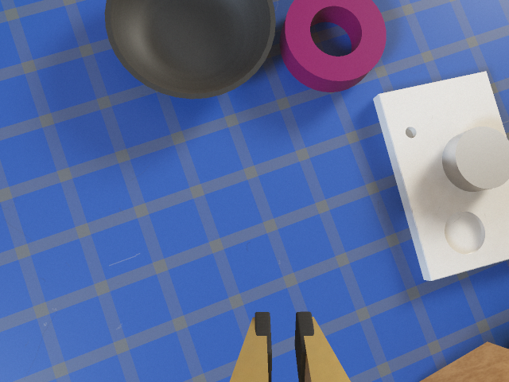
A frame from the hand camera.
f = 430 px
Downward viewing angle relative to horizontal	81 degrees
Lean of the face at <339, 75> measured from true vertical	90 degrees
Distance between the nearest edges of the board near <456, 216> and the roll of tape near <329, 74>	1.4 cm
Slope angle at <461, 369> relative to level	90 degrees
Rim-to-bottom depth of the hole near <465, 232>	0.3 cm
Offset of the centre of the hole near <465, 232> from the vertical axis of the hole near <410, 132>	6.9 cm
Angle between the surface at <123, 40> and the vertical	36 degrees
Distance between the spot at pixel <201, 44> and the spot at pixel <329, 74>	8.0 cm
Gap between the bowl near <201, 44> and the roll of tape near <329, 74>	0.7 cm
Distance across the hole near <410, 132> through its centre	0.7 cm
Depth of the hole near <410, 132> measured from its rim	0.5 cm
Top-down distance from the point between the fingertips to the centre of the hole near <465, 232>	13.2 cm
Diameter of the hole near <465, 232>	2.6 cm
